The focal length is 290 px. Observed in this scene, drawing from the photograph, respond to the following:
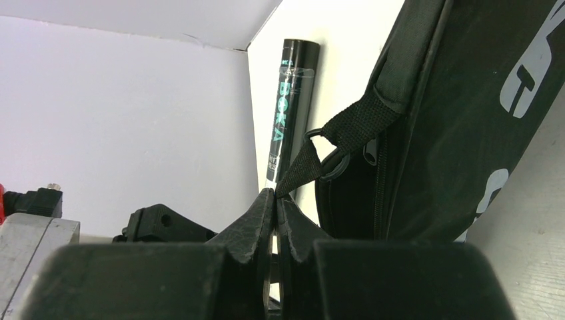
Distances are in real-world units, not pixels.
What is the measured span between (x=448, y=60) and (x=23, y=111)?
0.813 m

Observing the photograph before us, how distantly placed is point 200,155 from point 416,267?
2.567 feet

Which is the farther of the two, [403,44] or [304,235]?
[403,44]

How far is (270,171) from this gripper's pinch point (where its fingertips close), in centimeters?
43.6

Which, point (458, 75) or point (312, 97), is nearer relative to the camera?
point (458, 75)

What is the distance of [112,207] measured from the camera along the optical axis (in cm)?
68.6

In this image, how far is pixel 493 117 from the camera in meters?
0.171

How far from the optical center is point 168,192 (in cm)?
74.1

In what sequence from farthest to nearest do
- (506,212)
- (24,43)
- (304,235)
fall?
(24,43) → (506,212) → (304,235)

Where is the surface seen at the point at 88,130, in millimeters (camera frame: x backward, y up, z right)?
(-676, 68, -453)

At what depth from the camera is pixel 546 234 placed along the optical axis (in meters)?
0.244

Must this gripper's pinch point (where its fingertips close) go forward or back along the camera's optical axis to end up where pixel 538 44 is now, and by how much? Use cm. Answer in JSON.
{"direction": "forward", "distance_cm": 1.9}

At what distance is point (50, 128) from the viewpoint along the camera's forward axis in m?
0.646

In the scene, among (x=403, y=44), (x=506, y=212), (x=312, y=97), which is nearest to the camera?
(x=403, y=44)

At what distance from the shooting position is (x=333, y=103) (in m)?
0.500

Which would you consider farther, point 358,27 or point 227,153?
point 227,153

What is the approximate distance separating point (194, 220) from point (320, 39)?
541 millimetres

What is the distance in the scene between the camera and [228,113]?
0.821m

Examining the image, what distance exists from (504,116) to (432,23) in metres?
0.104

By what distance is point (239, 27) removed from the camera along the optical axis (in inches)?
29.53

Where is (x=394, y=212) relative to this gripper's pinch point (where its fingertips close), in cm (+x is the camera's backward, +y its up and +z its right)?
(-0.4, -1.0, 6.4)

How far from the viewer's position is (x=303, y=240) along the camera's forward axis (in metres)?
0.081

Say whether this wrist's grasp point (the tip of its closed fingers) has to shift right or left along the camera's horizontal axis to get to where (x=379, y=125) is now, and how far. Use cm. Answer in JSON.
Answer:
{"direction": "right", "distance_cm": 4.5}

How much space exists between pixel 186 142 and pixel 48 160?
0.305 metres

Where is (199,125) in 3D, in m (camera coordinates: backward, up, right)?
(-0.784, 0.091, -0.219)

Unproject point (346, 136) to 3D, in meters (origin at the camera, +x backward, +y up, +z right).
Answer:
(-0.125, 0.010, 0.029)
